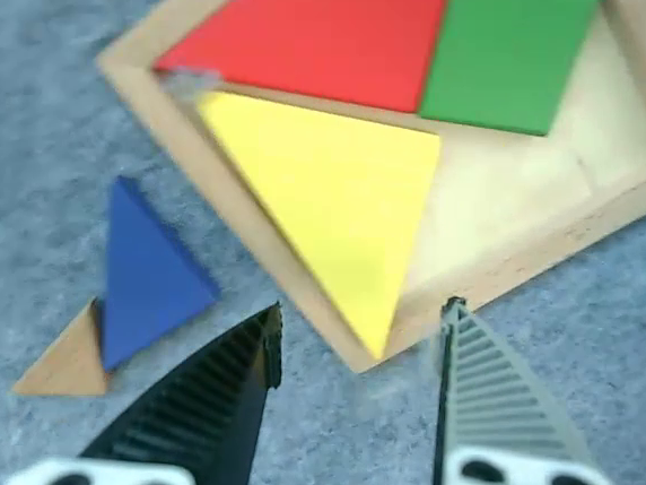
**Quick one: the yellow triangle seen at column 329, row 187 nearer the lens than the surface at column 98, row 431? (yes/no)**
Yes.

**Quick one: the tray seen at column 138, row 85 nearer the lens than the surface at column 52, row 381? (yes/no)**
Yes.

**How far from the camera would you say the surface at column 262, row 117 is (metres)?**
0.131 m.

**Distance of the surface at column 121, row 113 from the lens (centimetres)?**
14.0 cm.

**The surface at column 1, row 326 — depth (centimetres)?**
17.0 cm.

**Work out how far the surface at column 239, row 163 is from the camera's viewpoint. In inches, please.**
5.4 in.

